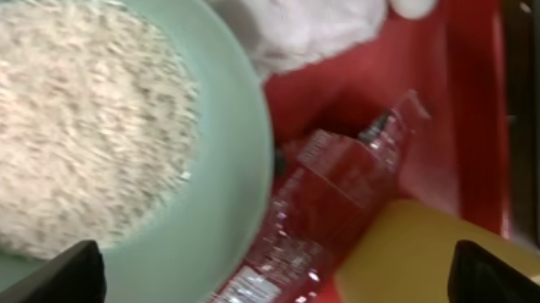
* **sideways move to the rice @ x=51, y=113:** left: 73 mm
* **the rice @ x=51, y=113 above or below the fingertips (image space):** above
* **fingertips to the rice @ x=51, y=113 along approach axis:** 61 mm
